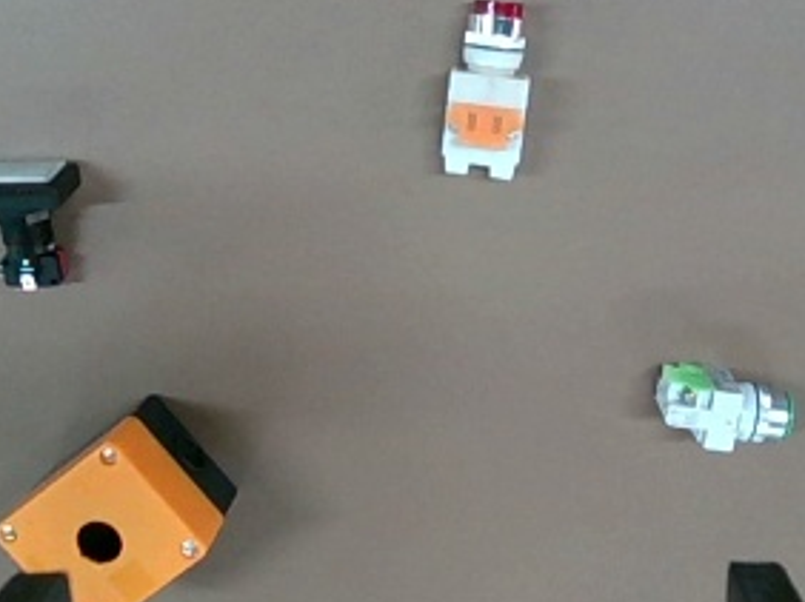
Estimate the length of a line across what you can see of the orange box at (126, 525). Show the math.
True size: about 7.2 cm
Edge pixels: (72, 462), (172, 579)
Size in the image = sqrt((172 - 72)^2 + (579 - 462)^2) = 154 px
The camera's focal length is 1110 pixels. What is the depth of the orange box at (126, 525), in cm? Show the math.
Distance from the camera = focal length * true size / size in the image = 1110 * 7.2 / 154 = 51.9 cm
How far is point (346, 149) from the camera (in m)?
0.546
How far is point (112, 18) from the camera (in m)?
0.537
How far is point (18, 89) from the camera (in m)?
0.545
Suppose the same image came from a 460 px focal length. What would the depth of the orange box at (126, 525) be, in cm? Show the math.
Distance from the camera = focal length * true size / size in the image = 460 * 7.2 / 154 = 21.5 cm
